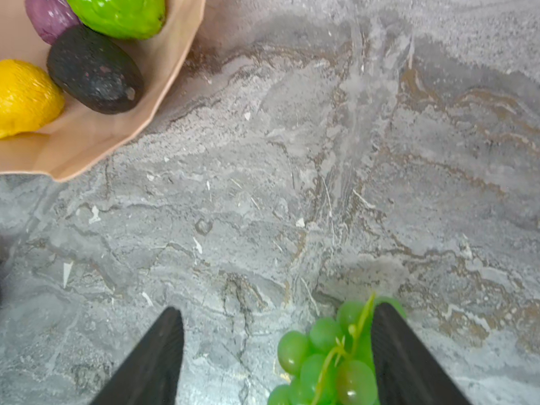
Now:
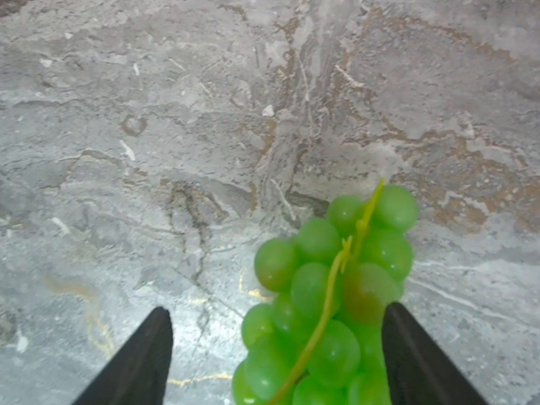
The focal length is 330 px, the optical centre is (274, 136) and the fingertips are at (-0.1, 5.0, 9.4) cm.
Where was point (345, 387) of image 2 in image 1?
out of view
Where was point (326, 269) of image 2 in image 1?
[323, 360]
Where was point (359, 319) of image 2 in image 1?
out of view
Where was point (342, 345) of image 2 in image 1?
out of view
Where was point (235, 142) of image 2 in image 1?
[274, 246]
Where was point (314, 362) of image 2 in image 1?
out of view
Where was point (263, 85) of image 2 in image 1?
[297, 202]
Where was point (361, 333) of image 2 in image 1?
out of view
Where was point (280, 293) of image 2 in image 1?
[295, 377]
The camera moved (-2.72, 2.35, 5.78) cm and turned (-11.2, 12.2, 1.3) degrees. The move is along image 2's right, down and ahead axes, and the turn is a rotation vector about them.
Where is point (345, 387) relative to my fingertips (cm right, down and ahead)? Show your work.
In image 1: out of view, so can't triangulate
Depth by eye ≈ 10.5 cm
Right of the camera ≈ 2.3 cm
Down from the camera ≈ 7.5 cm
Offset = (right, down, depth) - fingertips = (2.3, 7.5, 10.5) - (-0.1, 5.0, 9.4) = (2.4, 2.5, 1.1) cm
Between the fingers? no
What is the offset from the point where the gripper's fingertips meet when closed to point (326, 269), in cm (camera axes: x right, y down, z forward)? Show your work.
In image 1: (323, 360)
Lens distortion: small
Corrected for the turn = (323, 360) rotated by (11.2, -12.2, -1.3) degrees = (255, 274)
Shift in x = 255 - 326 = -71 px
Pixels from centre = 255 - 274 = -19 px
Depth = (focal length × move right - pixels from centre × move ahead) / shift = (330 × (-2.72) - (-19) × 5.78) / (-71) = (-897.6 - (-109.82)) / (-71) = -787.78 / (-71) = 11.1 cm
Right of the camera ≈ 1.8 cm
Down from the camera ≈ 4.2 cm
Offset = (right, down, depth) - fingertips = (1.8, 4.2, 11.1) - (-0.1, 5.0, 9.4) = (1.9, -0.8, 1.7) cm
Between the fingers? no
